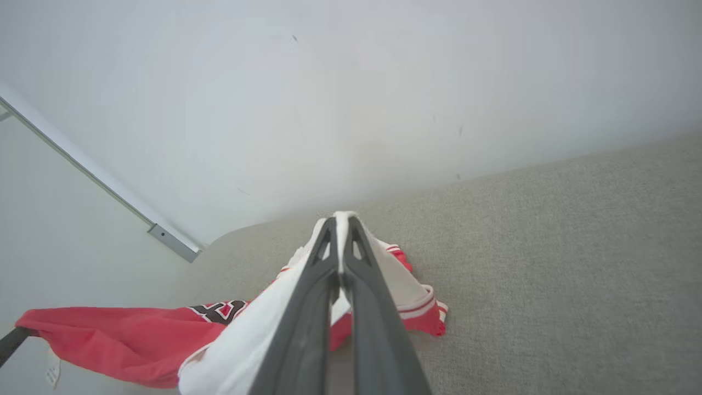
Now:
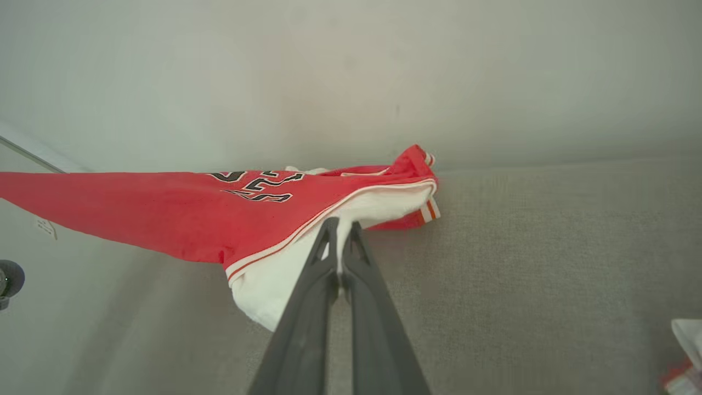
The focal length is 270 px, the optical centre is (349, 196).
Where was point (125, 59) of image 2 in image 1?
[221, 112]
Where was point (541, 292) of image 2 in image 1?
[610, 213]
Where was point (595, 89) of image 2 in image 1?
[611, 80]
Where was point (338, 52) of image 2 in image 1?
[394, 83]
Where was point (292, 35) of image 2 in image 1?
[357, 74]
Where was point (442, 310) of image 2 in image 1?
[522, 244]
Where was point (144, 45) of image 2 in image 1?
[239, 98]
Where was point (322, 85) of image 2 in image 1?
[379, 112]
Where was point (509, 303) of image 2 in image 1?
[583, 226]
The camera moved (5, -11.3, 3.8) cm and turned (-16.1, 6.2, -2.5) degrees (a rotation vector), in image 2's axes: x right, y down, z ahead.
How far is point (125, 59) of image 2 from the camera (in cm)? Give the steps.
Same point in image 1: (221, 112)
Lens distortion: too large to triangulate
Estimated depth ≈ 42.1 cm
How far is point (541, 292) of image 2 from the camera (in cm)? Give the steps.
Same point in image 1: (610, 213)
Lens distortion: too large to triangulate
Estimated depth ≈ 19.7 cm
